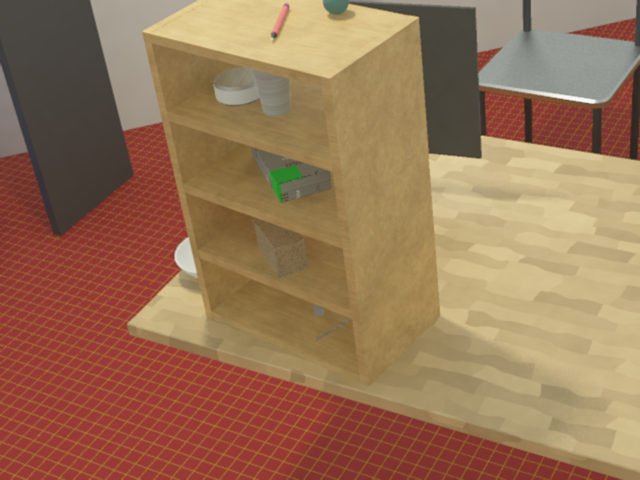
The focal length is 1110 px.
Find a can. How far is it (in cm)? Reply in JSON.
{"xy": [236, 87], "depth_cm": 185.5}
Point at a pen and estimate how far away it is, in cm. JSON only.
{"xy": [280, 21], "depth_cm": 175.8}
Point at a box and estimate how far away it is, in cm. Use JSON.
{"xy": [281, 247], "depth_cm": 191.9}
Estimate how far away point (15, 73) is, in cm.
353.1
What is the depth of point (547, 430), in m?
1.797
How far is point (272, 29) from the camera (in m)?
1.760
